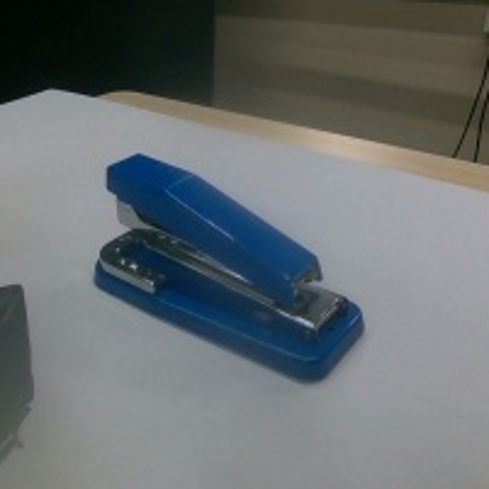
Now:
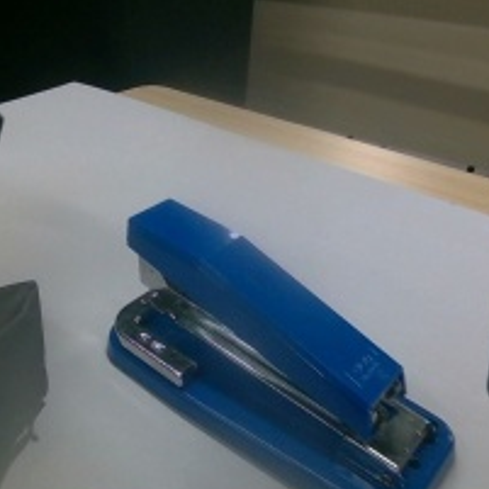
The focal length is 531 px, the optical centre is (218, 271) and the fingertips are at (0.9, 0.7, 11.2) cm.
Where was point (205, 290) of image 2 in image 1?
[167, 214]
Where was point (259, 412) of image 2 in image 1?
[214, 305]
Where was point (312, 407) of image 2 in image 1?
[254, 295]
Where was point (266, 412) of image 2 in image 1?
[219, 303]
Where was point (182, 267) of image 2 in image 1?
[150, 199]
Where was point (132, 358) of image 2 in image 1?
[114, 280]
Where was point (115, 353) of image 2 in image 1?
[100, 279]
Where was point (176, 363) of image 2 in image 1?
[149, 276]
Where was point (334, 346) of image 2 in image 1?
[265, 244]
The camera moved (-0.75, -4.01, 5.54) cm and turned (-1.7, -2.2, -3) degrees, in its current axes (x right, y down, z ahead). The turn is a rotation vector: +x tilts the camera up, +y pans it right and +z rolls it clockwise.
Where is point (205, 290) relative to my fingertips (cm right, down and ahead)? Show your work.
In image 1: (167, 214)
Lens distortion: small
Without the rotation = (167, 214) rotated by (1.7, 2.2, 3) degrees = (191, 196)
Shift in y = 196 - 290 = -94 px
Pixels from centre = 196 - 271 = -75 px
Depth = (focal length × move down - pixels from centre × move ahead) / shift = (531 × (-4.01) - (-75) × 5.54) / (-94) = (-2129.31 - (-415.5)) / (-94) = -1713.81 / (-94) = 18.2 cm
Right of the camera = (x - centre x) × depth / focal length = (205 - 218) × 18.2 / 531 = -0.4 cm
Down from the camera = (y - centre y) × depth / focal length = (290 - 271) × 18.2 / 531 = 0.7 cm
Offset = (right, down, depth) - fingertips = (-0.4, 0.7, 18.2) - (0.9, 0.7, 11.2) = (-1.3, 0.0, 7.0) cm
If I closed now, would that point be between the fingertips? no
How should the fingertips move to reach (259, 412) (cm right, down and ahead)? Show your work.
In image 1: (214, 305)
Lens distortion: small
Without the rotation = (214, 305) rotated by (1.7, 2.2, 3) degrees = (233, 289)
Shift in y = 289 - 412 = -123 px
Pixels from centre = 289 - 271 = 18 px
Depth = (focal length × move down - pixels from centre × move ahead) / shift = (531 × (-4.01) - 18 × 5.54) / (-123) = (-2129.31 - 99.72) / (-123) = -2229.03 / (-123) = 18.1 cm
Right of the camera = (x - centre x) × depth / focal length = (259 - 218) × 18.1 / 531 = 1.4 cm
Down from the camera = (y - centre y) × depth / focal length = (412 - 271) × 18.1 / 531 = 4.8 cm
Offset = (right, down, depth) - fingertips = (1.4, 4.8, 18.1) - (0.9, 0.7, 11.2) = (0.5, 4.1, 6.9) cm
If I closed now, would that point be between the fingertips? no
